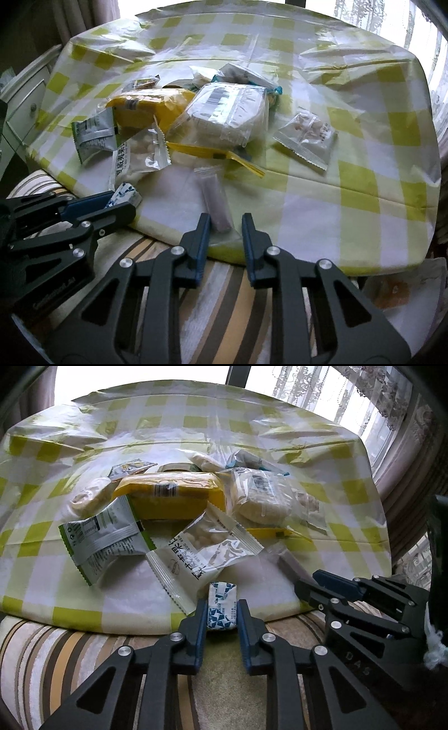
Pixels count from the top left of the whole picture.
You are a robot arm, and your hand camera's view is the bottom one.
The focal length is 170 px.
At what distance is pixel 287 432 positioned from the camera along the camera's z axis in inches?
12.52

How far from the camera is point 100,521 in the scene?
107mm

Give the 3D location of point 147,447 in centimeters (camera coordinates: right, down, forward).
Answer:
(-14.0, -21.4, 25.9)

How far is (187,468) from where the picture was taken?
201 mm

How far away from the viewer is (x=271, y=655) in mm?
67

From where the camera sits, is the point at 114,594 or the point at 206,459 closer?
the point at 114,594

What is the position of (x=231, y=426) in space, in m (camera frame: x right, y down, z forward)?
(0.024, -0.318, 0.328)

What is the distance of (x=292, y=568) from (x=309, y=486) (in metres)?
0.22

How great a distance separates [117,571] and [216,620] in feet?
0.30

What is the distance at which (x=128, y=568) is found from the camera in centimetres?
13.3

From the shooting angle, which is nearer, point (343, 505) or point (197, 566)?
point (197, 566)

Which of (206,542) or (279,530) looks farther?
(279,530)

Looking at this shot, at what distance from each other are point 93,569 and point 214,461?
19.3cm

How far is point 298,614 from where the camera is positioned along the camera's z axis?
0.14 meters

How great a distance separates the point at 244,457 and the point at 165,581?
0.17 metres

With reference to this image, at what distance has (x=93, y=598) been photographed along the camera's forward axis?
11.1 cm

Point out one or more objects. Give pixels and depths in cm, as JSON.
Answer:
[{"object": "blue-white candy", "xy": [222, 604], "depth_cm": 11.8}]

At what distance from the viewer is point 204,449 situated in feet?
0.92
